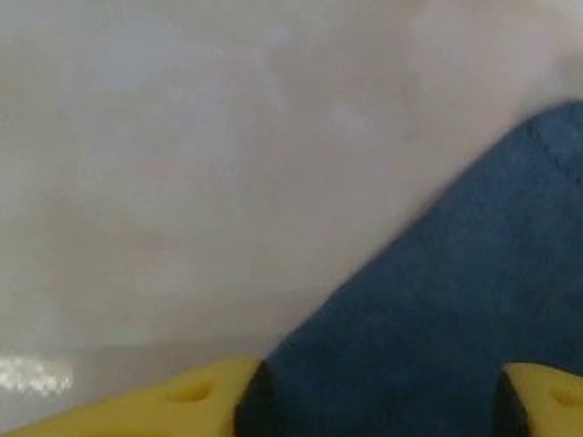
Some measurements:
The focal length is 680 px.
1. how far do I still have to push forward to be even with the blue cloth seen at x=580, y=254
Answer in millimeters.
Around 18 mm.
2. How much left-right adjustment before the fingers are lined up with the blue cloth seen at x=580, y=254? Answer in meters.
Right 0.030 m.
